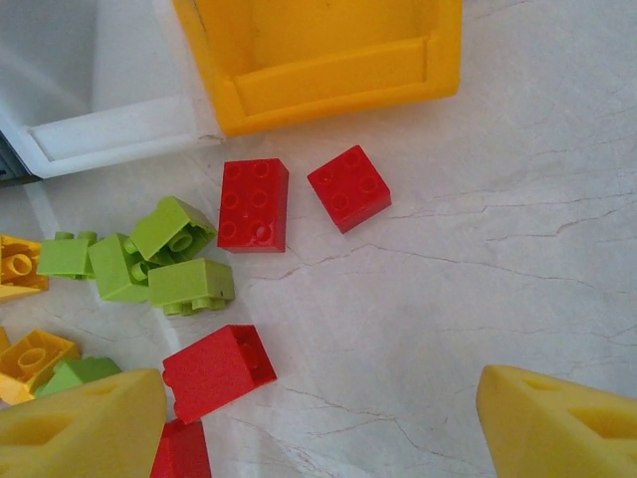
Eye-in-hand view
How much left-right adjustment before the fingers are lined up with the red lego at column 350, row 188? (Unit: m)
right: 0.016
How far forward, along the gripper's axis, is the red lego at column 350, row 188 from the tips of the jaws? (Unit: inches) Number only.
4.6
